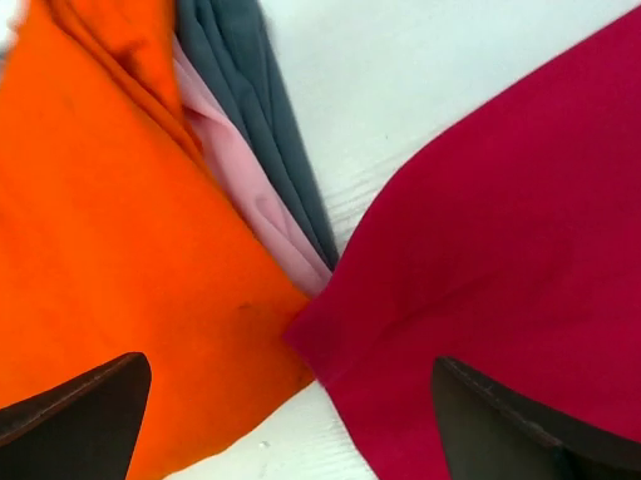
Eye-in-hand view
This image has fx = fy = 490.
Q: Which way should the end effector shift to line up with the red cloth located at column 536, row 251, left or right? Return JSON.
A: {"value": "right"}
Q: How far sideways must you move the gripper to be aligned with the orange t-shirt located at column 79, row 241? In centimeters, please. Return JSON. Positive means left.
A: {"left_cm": 9.4}
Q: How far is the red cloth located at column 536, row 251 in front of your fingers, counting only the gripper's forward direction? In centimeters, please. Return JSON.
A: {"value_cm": 8.8}
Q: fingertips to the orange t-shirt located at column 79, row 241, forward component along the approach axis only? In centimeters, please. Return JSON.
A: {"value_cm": 7.5}
